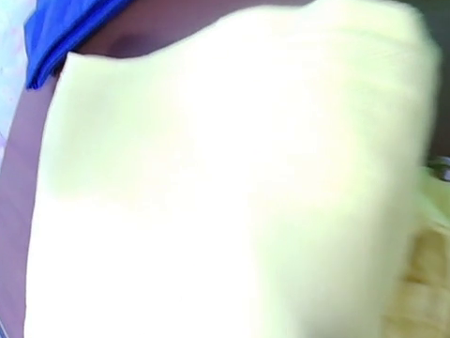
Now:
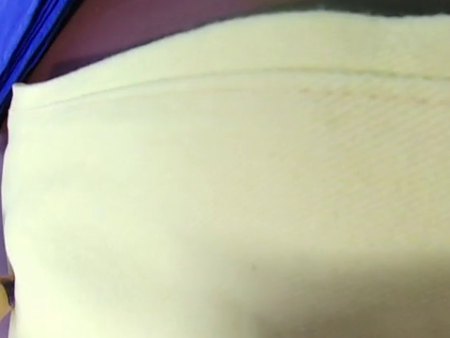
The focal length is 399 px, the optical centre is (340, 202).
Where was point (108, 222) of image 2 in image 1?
[222, 188]
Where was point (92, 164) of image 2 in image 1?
[207, 133]
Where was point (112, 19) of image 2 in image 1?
out of view
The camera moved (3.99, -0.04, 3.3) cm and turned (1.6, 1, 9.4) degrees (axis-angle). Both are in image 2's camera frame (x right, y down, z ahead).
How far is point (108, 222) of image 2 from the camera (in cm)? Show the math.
Match in image 1: (222, 188)
Lens distortion: too large to triangulate
Estimated depth ≈ 14.5 cm
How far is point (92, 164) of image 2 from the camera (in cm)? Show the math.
Match in image 1: (207, 133)
Lens distortion: too large to triangulate
Estimated depth ≈ 15.2 cm
